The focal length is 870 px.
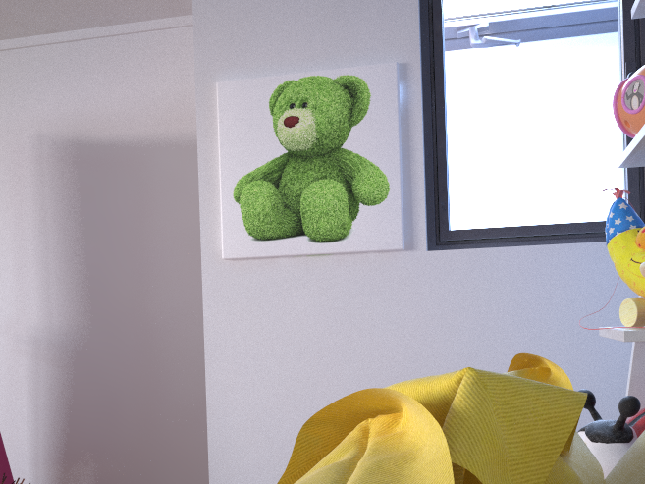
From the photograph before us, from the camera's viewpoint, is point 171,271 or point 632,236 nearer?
point 632,236

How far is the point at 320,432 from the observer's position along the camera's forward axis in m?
0.51

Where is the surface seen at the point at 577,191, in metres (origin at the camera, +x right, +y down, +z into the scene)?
(0.59, -0.11, 2.08)

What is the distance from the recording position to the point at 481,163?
83.8 inches

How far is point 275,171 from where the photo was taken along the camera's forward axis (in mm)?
2150

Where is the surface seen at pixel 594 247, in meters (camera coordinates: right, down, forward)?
(0.61, 0.02, 2.00)

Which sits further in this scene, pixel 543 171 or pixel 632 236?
pixel 543 171

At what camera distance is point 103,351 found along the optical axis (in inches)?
103

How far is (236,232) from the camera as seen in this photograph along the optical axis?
2.16 metres

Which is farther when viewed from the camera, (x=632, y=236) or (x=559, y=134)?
(x=559, y=134)

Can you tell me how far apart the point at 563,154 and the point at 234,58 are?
0.83 metres

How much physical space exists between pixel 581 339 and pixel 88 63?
5.47 feet

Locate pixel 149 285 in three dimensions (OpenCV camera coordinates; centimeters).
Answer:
(-52, 13, 260)

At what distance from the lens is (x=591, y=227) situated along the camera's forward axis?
2.05 m

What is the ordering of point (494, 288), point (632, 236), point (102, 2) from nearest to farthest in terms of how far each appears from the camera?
point (632, 236), point (494, 288), point (102, 2)

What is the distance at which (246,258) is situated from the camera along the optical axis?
216 centimetres

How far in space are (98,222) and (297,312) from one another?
85cm

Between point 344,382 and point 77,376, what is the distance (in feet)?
3.20

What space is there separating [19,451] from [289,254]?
1199 mm

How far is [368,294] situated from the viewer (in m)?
2.10

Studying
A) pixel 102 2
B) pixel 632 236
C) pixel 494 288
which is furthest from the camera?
pixel 102 2

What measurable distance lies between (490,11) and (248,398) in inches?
43.1

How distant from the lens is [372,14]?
2150 mm
